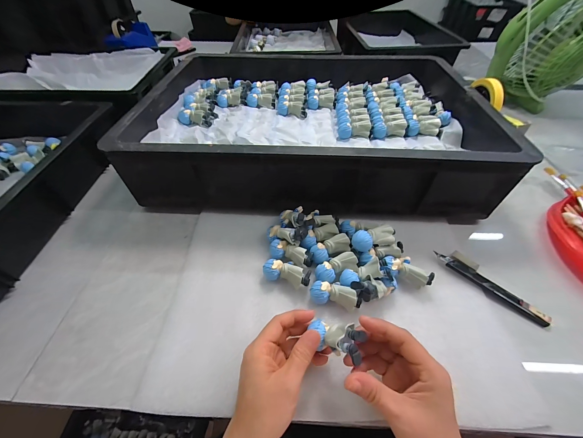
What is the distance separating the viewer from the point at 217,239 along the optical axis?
14.86 inches

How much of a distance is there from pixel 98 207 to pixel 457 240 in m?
0.606

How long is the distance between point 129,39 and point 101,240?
2.387 ft

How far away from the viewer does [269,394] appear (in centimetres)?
20.4

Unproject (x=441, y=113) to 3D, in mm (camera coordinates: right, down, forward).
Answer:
(286, -202, 469)

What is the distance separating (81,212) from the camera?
1.381ft

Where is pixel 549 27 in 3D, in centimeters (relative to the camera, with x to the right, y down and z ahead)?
(57.1, -42.4, 54.4)

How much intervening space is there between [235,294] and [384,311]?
19.4 centimetres

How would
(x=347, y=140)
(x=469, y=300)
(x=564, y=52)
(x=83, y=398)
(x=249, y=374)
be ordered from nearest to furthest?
1. (x=249, y=374)
2. (x=83, y=398)
3. (x=469, y=300)
4. (x=347, y=140)
5. (x=564, y=52)

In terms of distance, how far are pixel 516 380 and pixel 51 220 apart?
65.0cm

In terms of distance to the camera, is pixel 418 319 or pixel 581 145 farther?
pixel 581 145

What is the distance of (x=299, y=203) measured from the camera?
0.436m

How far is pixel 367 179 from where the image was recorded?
40.9 cm

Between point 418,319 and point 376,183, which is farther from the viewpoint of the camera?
point 376,183

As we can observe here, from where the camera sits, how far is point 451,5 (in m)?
1.674

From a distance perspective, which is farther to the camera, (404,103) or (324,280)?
(404,103)

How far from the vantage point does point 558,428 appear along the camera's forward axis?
0.236 m

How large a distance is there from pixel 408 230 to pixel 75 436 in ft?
3.597

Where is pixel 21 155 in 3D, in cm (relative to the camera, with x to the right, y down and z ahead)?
(-53.5, -12.7, 48.7)

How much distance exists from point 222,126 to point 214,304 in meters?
0.329

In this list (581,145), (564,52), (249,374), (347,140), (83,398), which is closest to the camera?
(249,374)

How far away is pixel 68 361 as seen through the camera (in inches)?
10.92

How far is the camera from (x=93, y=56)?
2.294 feet
